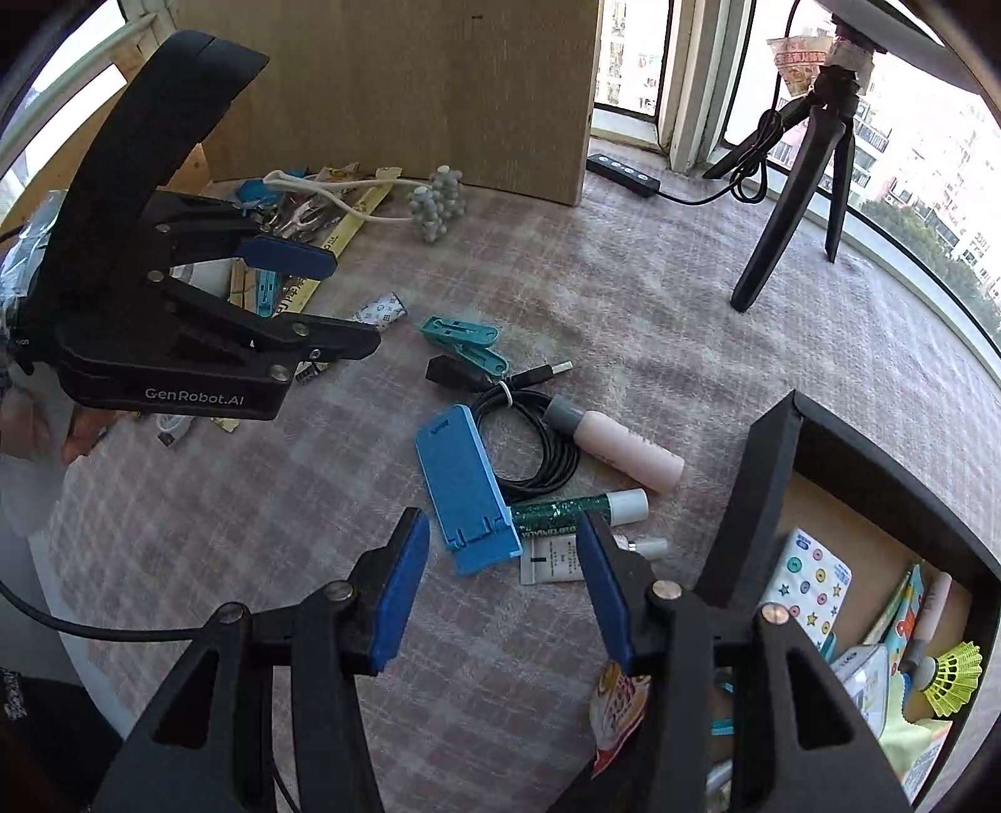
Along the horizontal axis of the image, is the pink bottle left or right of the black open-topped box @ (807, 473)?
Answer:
left
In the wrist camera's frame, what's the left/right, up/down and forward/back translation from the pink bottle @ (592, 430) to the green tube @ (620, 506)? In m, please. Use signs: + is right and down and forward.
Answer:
+0.011, +0.034, -0.010
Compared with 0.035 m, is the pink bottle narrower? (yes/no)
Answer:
Yes
